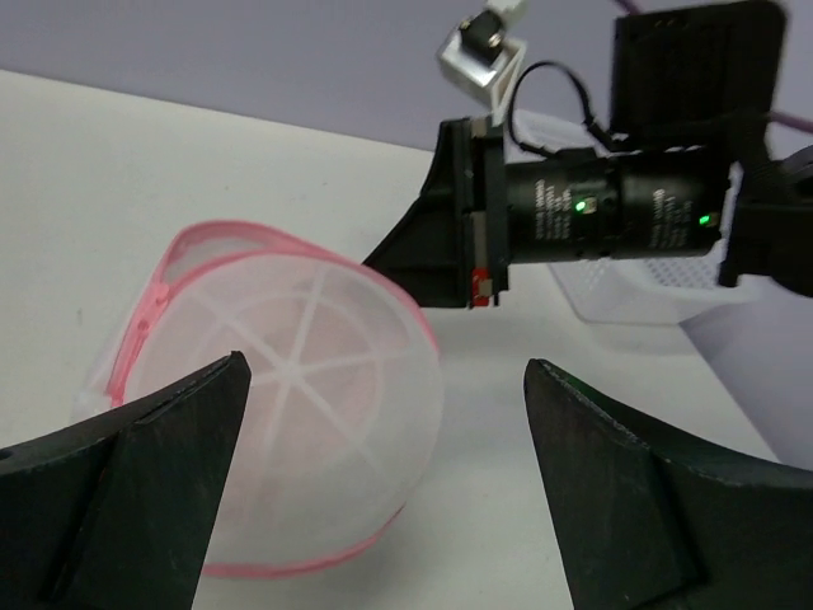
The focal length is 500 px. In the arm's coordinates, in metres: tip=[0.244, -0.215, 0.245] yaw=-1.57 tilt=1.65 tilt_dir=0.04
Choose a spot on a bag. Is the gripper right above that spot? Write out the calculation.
Bag: at (280, 421)
Going straight down, the gripper lands at: (291, 501)
Error right in the image ≈ -0.014 m
Error up in the image ≈ 0.029 m
Image right, in the arm's axes = (cos(yaw), sin(yaw)) = (cos(-1.57), sin(-1.57)) = (0.001, -1.000)
Image up, in the arm's axes = (-sin(yaw), cos(yaw)) = (1.000, 0.001)
Move = error right × image right + error up × image up = -0.014 × (0.001, -1.000) + 0.029 × (1.000, 0.001) = (0.029, 0.014) m
Target = tip + move = (0.244, -0.215) + (0.029, 0.014) = (0.273, -0.201) m
Length of the move = √(0.029² + 0.014²) = 0.032 m
Lined up (within 0.02 m)? 0.032 ≥ 0.02, so no
